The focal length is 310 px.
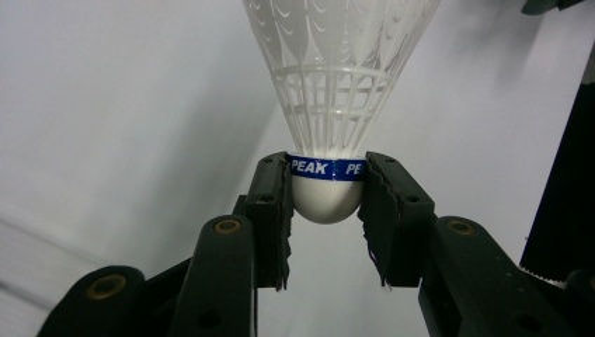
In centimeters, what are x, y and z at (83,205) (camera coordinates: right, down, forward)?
(-16.3, 2.8, 23.1)

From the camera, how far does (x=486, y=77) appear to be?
0.848ft

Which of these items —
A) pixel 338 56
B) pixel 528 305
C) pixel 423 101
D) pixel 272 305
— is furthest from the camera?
pixel 423 101

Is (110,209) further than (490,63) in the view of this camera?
No

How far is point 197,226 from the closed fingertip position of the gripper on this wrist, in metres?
0.152

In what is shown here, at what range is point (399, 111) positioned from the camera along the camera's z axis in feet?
0.826

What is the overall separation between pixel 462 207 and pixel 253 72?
0.202 m

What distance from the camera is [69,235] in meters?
0.228

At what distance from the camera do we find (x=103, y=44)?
245 millimetres

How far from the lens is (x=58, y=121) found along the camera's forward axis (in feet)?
0.776

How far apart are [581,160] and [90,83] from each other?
1.382 ft

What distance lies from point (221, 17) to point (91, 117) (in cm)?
13.1

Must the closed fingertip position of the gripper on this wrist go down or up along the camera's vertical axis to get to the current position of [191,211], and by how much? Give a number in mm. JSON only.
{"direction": "down", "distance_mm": 25}

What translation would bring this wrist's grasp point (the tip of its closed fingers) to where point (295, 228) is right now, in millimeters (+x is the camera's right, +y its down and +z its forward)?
(-11, 39, 123)

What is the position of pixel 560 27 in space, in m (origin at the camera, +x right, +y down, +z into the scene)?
(0.231, -0.124, 0.266)

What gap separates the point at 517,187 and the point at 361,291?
15.5 cm

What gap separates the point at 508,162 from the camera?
25.1 cm

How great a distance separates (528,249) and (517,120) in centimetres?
11.0

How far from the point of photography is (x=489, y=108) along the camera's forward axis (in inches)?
10.07

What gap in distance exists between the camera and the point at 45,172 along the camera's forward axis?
0.761 ft

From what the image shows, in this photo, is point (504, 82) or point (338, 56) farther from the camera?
point (504, 82)

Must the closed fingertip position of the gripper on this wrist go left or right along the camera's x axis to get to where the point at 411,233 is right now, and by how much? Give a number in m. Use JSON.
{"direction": "right", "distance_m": 0.017}

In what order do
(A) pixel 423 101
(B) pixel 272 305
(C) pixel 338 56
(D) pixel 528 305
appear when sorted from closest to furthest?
(D) pixel 528 305, (C) pixel 338 56, (B) pixel 272 305, (A) pixel 423 101

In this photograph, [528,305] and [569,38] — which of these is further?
[569,38]

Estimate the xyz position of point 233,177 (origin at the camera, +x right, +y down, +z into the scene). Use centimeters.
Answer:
(-5.0, 0.7, 23.9)

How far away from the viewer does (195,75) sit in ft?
0.808

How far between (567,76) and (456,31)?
0.339ft
